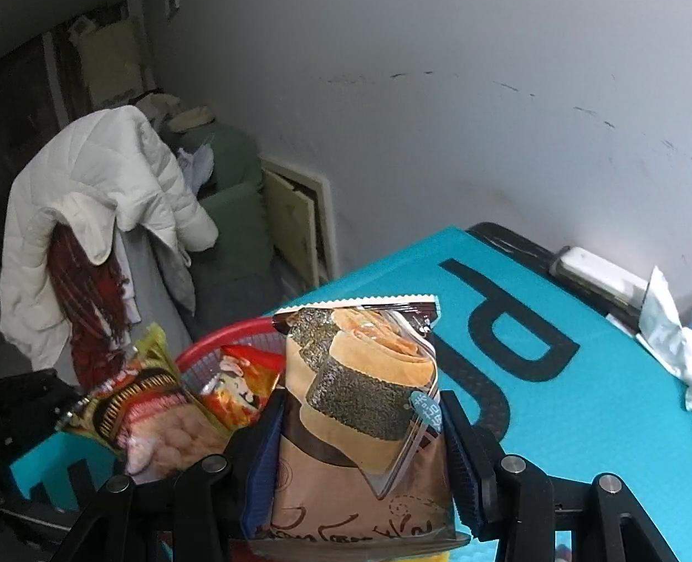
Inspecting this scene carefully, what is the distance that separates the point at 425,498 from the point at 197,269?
0.983 meters

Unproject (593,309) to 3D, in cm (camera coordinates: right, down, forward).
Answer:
(26.5, 2.5, 29.5)

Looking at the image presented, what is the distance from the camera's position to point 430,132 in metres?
0.496

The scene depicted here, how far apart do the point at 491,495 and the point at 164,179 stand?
30.05 inches

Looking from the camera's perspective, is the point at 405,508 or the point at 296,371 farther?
the point at 296,371

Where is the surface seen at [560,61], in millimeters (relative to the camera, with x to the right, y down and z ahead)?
(240, -263, 275)

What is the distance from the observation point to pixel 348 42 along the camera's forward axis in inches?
20.96

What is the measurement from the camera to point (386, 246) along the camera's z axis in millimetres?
730

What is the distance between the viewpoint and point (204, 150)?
3.188 ft

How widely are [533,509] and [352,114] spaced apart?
2.265 ft

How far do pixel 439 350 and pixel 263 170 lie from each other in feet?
3.078

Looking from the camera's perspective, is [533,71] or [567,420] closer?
[567,420]

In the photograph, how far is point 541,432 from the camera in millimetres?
207

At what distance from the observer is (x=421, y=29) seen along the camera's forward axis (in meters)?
0.402

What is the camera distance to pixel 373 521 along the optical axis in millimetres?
79

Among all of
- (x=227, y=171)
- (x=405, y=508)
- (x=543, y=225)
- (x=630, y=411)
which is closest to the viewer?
(x=405, y=508)

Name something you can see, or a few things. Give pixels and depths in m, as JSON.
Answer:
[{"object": "brown roll-cake packet", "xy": [365, 428], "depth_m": 0.096}]

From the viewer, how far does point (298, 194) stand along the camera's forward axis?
88.7 cm
